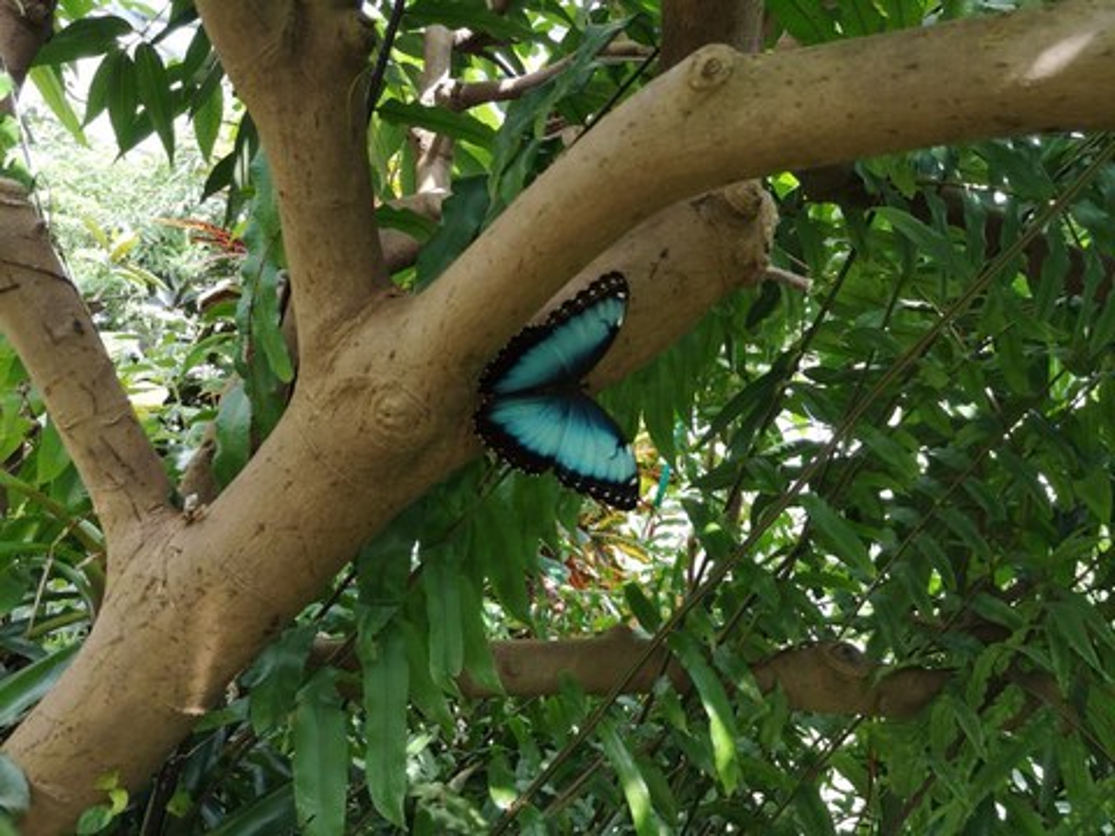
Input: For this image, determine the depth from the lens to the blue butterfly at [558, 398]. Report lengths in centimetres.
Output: 118.1 cm.
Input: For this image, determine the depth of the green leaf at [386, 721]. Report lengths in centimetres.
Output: 121.3 cm.
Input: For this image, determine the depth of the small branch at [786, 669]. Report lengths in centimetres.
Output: 137.1 cm.
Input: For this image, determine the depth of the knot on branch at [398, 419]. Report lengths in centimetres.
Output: 113.2 cm.
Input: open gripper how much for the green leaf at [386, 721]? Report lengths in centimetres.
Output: 2.1 cm.
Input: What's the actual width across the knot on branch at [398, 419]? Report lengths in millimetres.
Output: 31 mm.
